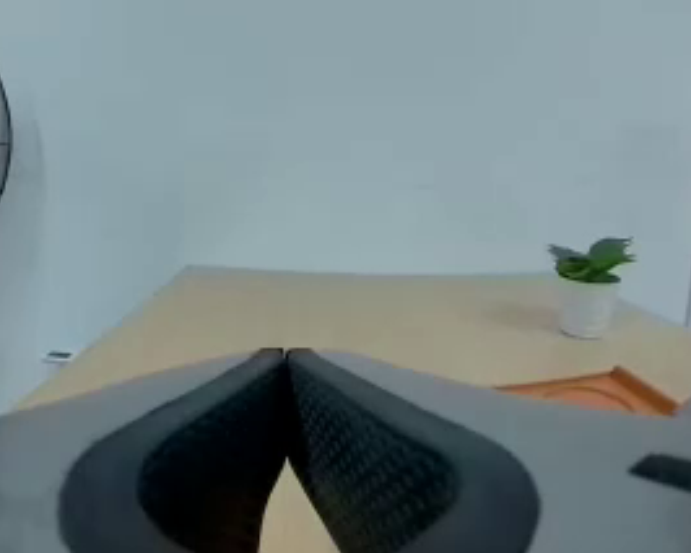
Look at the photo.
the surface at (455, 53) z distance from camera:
35.5 in
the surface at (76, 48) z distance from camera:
30.3 in
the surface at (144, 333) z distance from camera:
21.6 in
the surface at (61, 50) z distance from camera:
30.1 in
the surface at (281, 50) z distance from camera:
33.4 in
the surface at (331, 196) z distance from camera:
37.8 in
